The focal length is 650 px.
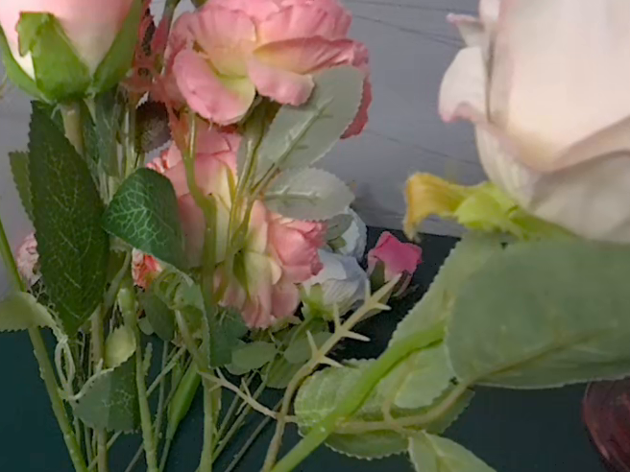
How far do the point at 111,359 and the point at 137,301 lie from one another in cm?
2.3

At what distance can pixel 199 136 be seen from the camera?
23.9 cm

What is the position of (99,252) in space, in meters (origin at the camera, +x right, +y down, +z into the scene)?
(-0.069, 0.004, 0.202)

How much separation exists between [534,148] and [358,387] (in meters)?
0.092

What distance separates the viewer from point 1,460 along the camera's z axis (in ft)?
2.046

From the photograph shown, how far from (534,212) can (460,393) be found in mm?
56

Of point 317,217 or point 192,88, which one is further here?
point 317,217

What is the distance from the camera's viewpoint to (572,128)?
0.440ft

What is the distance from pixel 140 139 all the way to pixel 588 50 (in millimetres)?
141

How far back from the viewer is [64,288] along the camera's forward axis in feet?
0.628

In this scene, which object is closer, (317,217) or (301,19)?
(301,19)

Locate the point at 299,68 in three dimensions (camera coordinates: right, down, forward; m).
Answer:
(-0.008, -0.052, 0.233)

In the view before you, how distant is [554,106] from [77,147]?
0.425 ft

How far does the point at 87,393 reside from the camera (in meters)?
0.208

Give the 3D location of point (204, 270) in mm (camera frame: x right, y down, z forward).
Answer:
(-40, 11, 238)

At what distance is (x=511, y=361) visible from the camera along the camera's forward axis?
15.0 cm

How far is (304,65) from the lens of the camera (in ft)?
0.768

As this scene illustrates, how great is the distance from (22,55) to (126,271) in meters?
0.076

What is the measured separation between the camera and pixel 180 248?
21.9 cm

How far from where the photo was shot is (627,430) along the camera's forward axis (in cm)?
35.4
